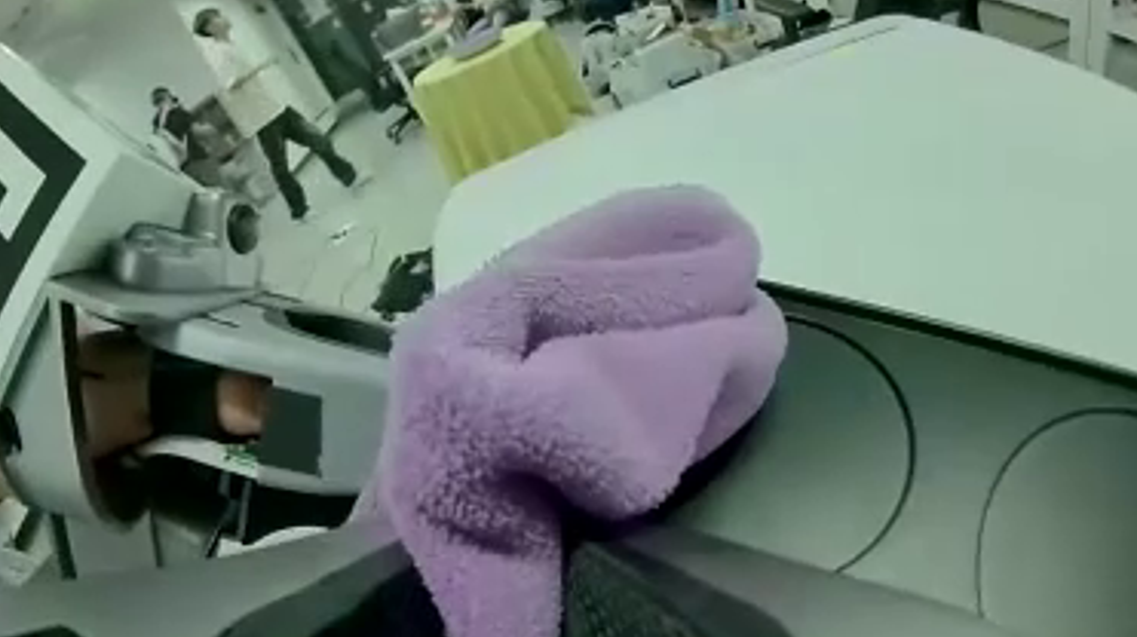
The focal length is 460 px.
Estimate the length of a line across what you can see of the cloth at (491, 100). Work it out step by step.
Physical size ≈ 63.9 cm
Edge pixels: (429, 131), (570, 63)
Apparent size = √((570 - 429)² + (131 - 63)²) = 157 px
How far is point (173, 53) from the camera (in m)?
3.914
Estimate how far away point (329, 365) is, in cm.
10.3
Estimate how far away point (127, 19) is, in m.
3.595
